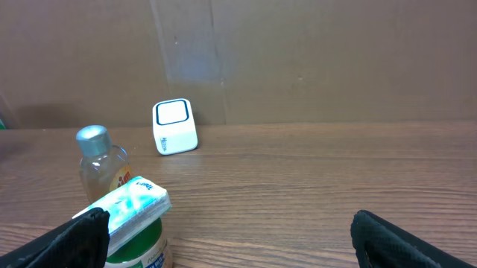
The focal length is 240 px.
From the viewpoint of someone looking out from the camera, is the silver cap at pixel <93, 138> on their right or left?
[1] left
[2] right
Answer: 1
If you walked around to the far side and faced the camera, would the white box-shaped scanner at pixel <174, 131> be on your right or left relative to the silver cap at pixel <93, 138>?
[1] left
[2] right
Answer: 1
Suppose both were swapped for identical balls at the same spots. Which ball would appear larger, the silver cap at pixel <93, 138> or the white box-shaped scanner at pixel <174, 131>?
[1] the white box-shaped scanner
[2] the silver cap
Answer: 2
